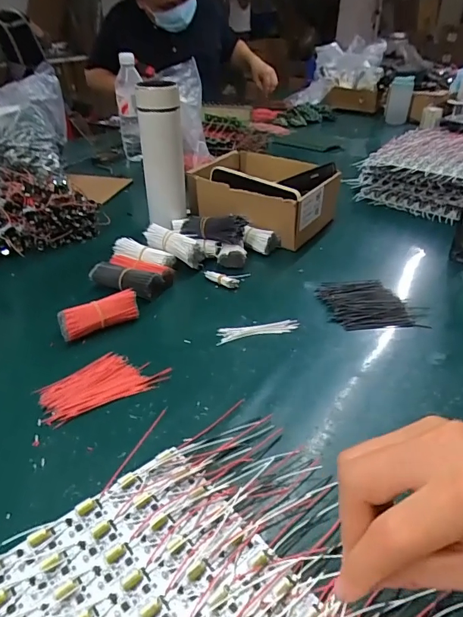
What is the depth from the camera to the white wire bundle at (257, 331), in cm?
51.5
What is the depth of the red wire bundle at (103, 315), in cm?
50.6
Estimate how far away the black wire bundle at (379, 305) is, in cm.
55.5
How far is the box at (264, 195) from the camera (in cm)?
74.8
